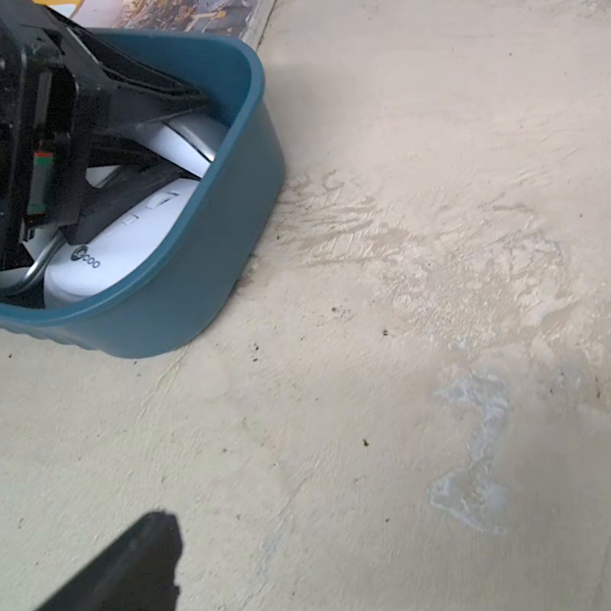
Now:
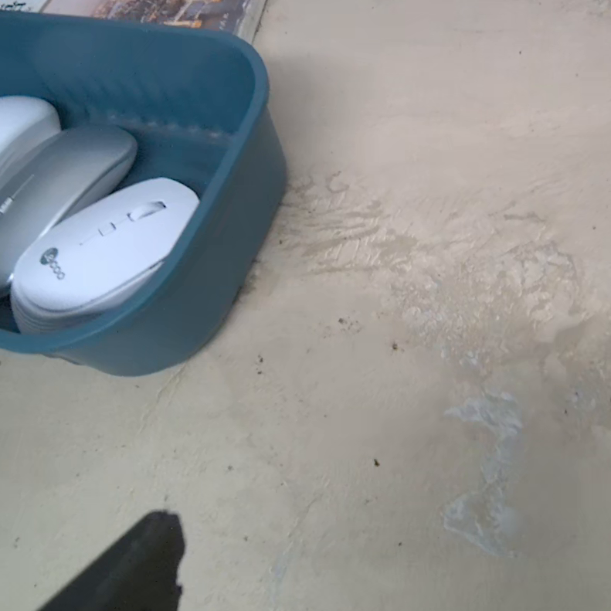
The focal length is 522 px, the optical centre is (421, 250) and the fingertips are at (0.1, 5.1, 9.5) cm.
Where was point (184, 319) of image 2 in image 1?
[183, 305]
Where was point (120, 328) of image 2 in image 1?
[121, 303]
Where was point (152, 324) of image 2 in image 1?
[154, 306]
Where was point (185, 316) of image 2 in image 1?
[184, 302]
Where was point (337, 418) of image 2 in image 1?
[329, 401]
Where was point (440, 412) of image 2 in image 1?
[428, 394]
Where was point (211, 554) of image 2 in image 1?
[204, 533]
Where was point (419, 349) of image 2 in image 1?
[408, 334]
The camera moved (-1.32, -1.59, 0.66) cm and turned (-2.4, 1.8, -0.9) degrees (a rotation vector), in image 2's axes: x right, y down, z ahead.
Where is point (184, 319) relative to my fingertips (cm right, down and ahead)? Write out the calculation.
In image 1: (183, 305)
Lens distortion: small
Corrected for the turn = (183, 305) rotated by (2.4, -1.8, 0.9) degrees = (163, 280)
Parallax in y = 280 - 319 = -39 px
Pixels from centre = 280 - 250 = 30 px
Depth = (focal length * move down - pixels from centre * move ahead) / parallax = (522 * (-1.59) - 30 * 0.66) / (-39) = (-829.98 - 19.8) / (-39) = -849.78 / (-39) = 21.8 cm
Right of the camera ~ -9.9 cm
Down from the camera ~ 2.7 cm
From the fingertips = (right, down, depth) - fingertips = (-9.9, 2.7, 21.8) - (0.1, 5.1, 9.5) = (-10.0, -2.4, 12.3) cm
Between the fingers? no
